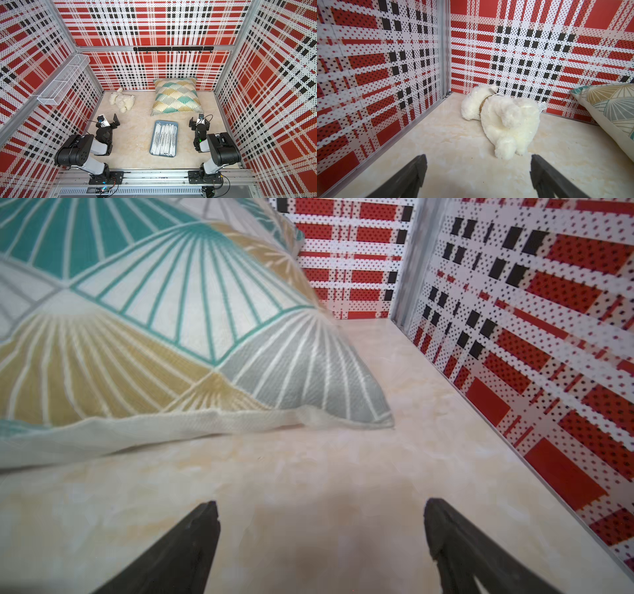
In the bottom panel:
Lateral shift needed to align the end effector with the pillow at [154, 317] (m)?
0.087 metres to the left, roughly.
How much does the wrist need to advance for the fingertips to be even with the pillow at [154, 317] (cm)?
5.7 centimetres or so.
